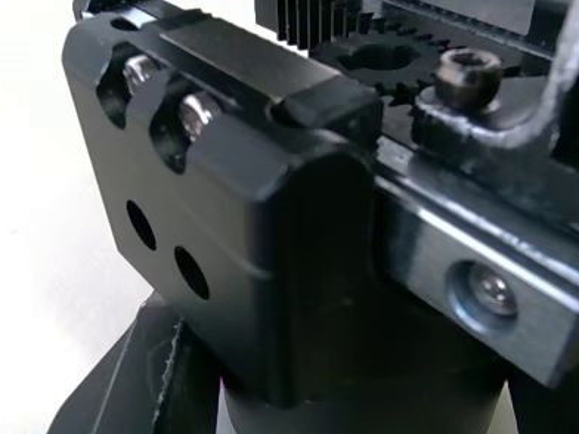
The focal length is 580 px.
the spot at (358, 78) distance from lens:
2.7 inches
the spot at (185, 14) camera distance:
2.9 inches
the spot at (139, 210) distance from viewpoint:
2.6 inches
